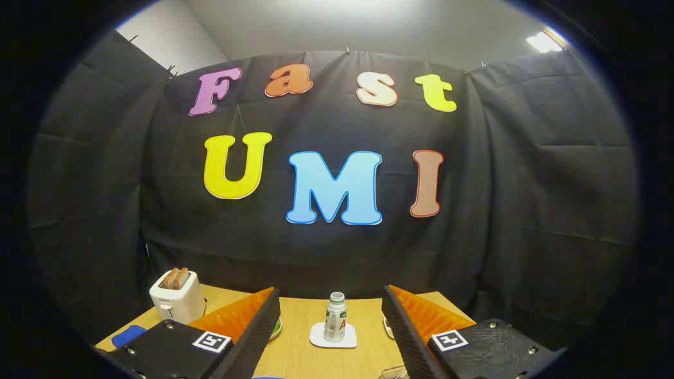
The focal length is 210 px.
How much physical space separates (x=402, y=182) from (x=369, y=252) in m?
0.332

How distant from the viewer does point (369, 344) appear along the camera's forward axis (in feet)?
1.451

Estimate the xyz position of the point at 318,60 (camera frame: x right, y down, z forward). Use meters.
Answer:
(-0.082, -0.704, 0.814)

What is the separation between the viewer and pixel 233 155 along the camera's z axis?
0.769 meters

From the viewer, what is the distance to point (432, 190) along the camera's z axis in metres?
0.768

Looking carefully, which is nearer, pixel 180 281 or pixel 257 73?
pixel 180 281

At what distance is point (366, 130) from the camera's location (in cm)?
78.5

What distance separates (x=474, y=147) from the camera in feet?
2.473

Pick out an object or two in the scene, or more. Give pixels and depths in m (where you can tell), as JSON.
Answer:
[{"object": "white toaster", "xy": [178, 295], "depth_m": 0.382}, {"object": "white coaster", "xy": [333, 343], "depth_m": 0.443}, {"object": "blue cloth", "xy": [128, 335]}]

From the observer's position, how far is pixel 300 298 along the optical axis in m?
0.746

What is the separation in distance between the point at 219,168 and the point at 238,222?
0.267 meters

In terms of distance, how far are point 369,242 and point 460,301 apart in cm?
56.6

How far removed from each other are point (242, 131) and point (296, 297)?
814 mm

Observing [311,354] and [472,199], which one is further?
[472,199]

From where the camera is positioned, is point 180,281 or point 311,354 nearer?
point 311,354

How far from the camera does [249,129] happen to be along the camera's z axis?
2.556 ft

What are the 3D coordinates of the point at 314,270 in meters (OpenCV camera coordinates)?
(-0.088, 0.358, 0.749)

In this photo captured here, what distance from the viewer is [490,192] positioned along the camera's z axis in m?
0.724
